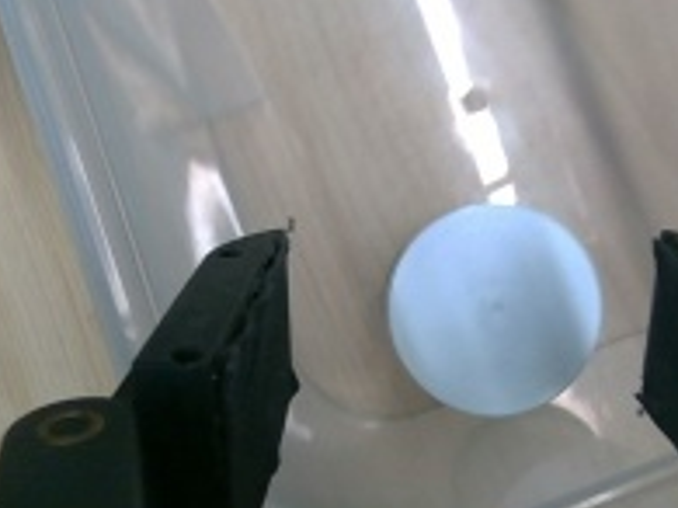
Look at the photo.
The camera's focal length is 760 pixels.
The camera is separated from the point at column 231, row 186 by 20.0 cm.
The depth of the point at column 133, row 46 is 20.2 cm.
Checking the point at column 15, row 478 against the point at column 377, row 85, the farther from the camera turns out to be the point at column 377, row 85.
